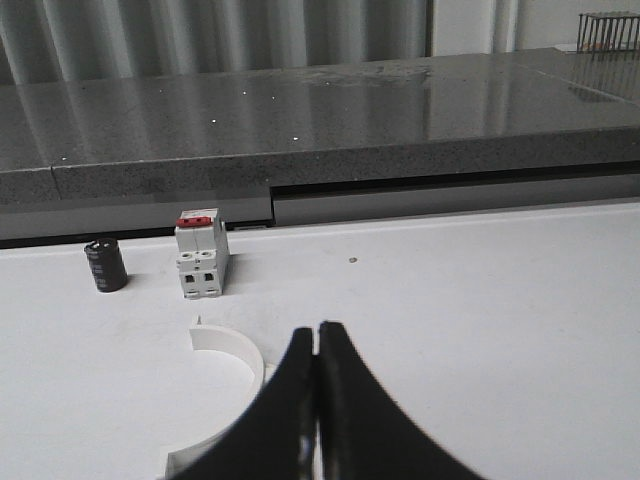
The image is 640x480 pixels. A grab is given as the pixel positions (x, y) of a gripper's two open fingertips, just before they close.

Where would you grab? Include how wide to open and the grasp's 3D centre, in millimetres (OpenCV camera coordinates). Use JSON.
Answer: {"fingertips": [[213, 362], [257, 338]], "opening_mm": 41, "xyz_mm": [-64, 97, 393]}

